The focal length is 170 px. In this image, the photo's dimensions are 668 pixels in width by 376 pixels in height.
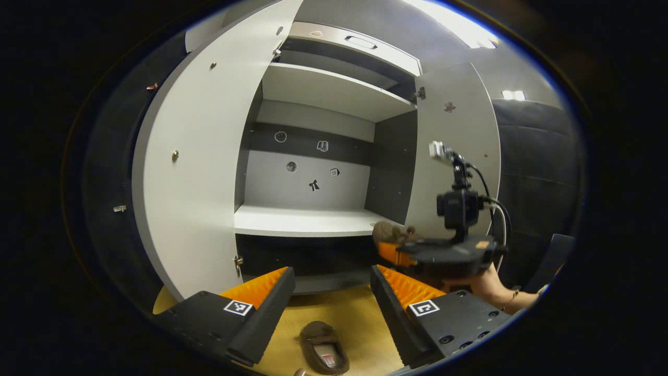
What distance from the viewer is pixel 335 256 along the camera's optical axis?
577 millimetres

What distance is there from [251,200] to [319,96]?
0.485 m

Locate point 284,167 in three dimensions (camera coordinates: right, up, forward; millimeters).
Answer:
(-185, 95, 586)

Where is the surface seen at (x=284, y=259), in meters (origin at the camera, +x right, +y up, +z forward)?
(-0.170, -0.265, 0.502)

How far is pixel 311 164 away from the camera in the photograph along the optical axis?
62.0 centimetres

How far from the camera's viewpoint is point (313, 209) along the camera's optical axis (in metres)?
0.586

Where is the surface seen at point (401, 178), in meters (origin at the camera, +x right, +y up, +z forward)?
(0.223, 0.043, 0.528)

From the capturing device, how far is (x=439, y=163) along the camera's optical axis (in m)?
0.381

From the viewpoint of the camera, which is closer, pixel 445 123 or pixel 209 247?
pixel 209 247

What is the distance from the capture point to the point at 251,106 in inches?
14.14

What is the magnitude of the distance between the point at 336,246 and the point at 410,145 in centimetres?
53.0

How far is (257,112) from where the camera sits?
18.45 inches

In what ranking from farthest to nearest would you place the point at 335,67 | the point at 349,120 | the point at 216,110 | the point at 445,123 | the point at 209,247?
the point at 349,120 → the point at 335,67 → the point at 445,123 → the point at 209,247 → the point at 216,110

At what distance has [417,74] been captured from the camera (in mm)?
433

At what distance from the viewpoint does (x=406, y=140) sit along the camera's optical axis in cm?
51.3

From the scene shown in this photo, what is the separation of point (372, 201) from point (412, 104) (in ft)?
1.489

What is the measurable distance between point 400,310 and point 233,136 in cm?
32.1

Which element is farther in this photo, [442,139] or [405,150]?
[405,150]

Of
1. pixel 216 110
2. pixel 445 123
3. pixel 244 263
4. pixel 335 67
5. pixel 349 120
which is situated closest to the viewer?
pixel 216 110

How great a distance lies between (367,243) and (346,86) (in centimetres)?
66.0

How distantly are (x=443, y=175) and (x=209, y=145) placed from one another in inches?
18.93

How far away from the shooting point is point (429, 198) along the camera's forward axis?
1.327 ft

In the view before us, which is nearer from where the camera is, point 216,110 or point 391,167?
point 216,110
